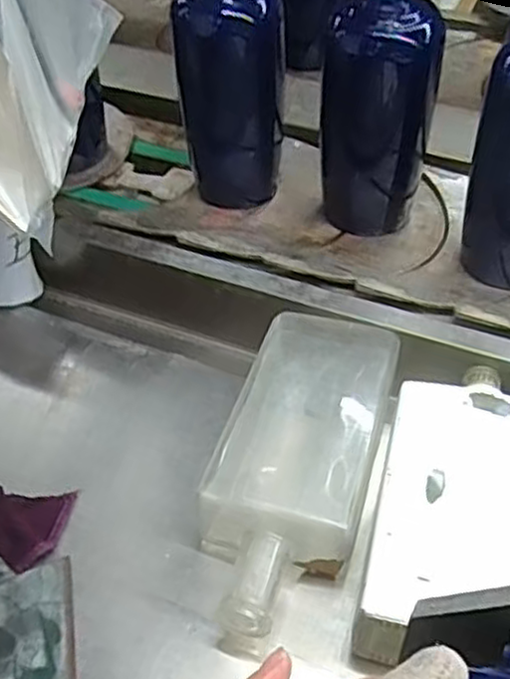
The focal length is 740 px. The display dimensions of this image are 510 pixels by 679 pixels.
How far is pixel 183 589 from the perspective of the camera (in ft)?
1.34

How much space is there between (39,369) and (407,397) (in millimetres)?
279

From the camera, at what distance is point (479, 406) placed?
0.45m

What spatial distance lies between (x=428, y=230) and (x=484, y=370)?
0.545 feet

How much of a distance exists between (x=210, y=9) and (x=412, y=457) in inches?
14.03

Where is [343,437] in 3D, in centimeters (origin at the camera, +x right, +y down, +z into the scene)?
(5.3, 5.9, 43.6)

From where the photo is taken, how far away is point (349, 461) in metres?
0.42

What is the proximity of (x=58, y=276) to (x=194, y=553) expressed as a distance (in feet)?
1.02

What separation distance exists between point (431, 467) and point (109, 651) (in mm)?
204

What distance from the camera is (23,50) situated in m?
0.41

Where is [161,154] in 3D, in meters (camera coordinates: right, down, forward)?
(-0.091, -0.180, 0.742)

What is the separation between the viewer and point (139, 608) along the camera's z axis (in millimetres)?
401

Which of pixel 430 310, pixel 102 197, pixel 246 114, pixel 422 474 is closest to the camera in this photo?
pixel 422 474

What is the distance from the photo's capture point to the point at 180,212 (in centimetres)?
64.9

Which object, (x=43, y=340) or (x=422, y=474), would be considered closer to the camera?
(x=422, y=474)

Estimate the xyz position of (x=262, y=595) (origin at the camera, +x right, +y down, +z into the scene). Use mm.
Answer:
(4, 132, 369)

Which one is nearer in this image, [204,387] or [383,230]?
[204,387]

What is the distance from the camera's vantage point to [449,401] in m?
0.45

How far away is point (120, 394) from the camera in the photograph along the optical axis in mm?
534

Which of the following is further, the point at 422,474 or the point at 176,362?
the point at 176,362

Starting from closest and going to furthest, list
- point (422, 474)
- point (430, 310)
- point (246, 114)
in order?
point (422, 474) → point (430, 310) → point (246, 114)

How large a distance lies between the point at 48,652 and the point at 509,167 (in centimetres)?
42.1

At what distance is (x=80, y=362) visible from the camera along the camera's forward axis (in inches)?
21.96
